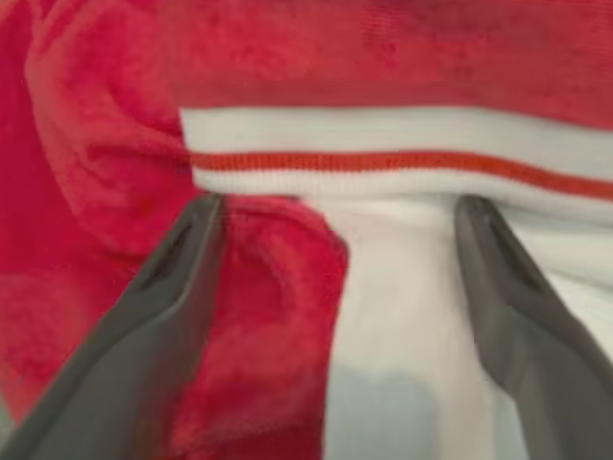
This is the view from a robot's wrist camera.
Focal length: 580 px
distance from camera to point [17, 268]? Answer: 0.110 meters.
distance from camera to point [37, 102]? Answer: 0.110 meters.
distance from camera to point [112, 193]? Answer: 0.106 meters.
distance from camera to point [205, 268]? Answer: 0.090 meters.
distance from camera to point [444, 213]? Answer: 0.099 meters.
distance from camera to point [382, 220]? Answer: 0.098 meters.
